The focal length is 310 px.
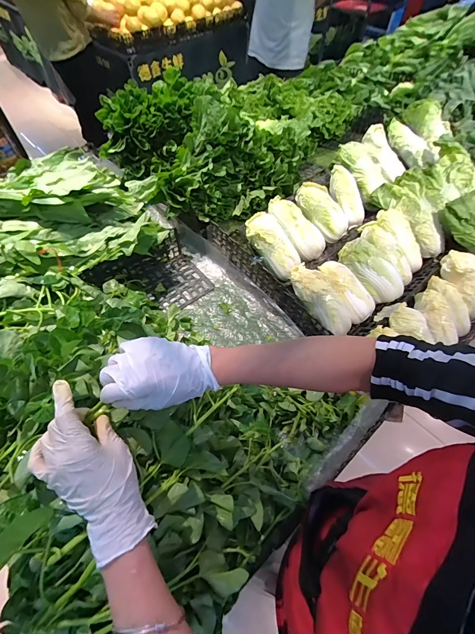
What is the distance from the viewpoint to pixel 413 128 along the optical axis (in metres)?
1.173

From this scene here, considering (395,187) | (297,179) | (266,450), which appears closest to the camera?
(266,450)

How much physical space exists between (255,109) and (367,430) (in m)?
1.360

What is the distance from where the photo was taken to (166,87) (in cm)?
110.9

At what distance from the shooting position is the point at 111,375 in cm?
34.5

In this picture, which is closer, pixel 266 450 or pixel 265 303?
pixel 266 450

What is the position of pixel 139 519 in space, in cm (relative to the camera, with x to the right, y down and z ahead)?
(-9.6, 20.0, 30.2)

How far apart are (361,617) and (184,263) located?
2.942 feet

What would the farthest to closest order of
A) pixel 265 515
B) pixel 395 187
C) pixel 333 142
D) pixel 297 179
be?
pixel 333 142 > pixel 297 179 > pixel 395 187 > pixel 265 515

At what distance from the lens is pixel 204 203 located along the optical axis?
3.033 feet

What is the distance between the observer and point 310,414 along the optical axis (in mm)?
669

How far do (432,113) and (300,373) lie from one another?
1263 millimetres

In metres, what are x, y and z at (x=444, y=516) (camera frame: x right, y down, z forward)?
(0.171, 0.165, 0.253)

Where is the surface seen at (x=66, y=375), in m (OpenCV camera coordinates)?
(-0.237, 0.081, 0.427)

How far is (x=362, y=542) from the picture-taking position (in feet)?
1.157

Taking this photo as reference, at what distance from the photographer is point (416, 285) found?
83.9 cm

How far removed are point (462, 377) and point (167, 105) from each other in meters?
1.165

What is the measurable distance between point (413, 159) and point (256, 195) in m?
0.645

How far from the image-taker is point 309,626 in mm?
409

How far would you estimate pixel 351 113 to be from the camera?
1.312 metres

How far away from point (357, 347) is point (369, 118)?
1403mm

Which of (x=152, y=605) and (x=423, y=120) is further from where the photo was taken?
(x=423, y=120)

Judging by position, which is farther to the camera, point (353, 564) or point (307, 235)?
point (307, 235)
